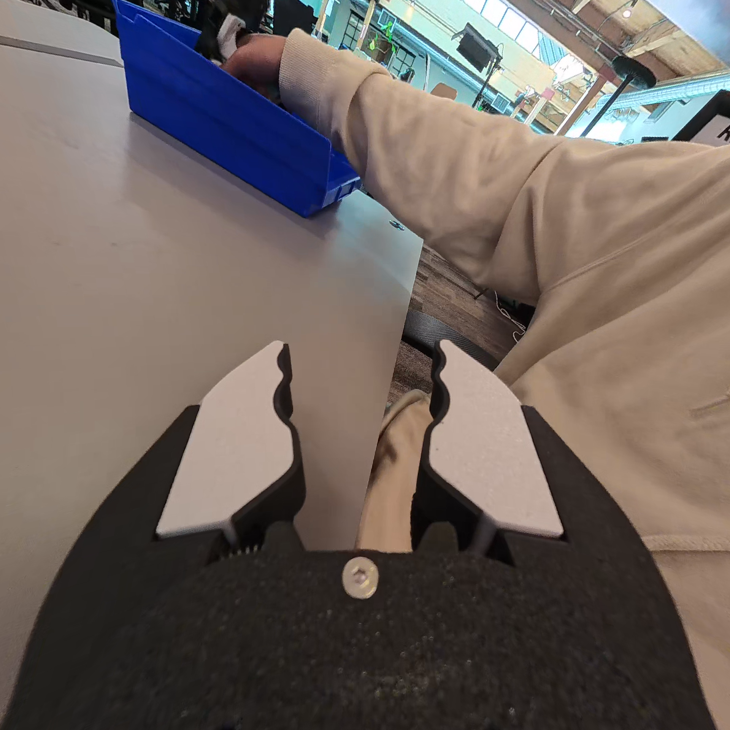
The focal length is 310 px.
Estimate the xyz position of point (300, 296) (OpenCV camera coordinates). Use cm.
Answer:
(-6.5, -6.8, 30.5)

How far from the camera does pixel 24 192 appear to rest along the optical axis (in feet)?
0.76

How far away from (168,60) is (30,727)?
0.54m

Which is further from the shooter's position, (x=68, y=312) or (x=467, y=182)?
(x=467, y=182)

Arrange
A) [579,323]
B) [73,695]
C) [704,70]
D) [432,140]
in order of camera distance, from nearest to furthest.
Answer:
[73,695] → [579,323] → [432,140] → [704,70]

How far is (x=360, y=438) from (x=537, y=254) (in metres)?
0.29

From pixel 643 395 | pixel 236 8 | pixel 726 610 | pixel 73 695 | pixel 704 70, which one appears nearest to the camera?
pixel 73 695

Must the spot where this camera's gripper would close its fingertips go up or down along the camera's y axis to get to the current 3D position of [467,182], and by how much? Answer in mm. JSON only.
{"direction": "up", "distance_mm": 197}

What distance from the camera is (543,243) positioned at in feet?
1.09

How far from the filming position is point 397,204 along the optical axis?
1.269 feet

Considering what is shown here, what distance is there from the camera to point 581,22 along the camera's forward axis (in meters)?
4.47

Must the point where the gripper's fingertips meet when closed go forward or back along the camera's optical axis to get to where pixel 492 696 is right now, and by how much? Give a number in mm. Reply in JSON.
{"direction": "back", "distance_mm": 105}

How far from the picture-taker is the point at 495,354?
2.19m

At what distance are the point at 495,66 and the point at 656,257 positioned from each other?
272.7 cm

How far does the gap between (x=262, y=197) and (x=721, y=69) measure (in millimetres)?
6274

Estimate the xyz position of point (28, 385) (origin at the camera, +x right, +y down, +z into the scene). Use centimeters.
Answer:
(-16.5, 1.0, 15.0)

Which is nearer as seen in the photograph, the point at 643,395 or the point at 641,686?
the point at 641,686

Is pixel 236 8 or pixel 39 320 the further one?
pixel 236 8

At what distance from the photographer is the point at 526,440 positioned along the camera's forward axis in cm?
7.9

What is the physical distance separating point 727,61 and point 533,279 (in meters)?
4.58

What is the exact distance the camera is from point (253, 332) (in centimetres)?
24.4

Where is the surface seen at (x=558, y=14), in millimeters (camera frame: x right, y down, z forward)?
(2834, -5141, 4489)

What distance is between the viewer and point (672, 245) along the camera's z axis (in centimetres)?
25.9

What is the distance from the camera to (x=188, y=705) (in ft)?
0.12

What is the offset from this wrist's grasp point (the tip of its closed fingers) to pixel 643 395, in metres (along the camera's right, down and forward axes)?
(0.213, 0.032, 0.089)

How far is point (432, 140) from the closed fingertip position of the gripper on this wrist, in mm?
324

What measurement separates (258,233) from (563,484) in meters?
0.37
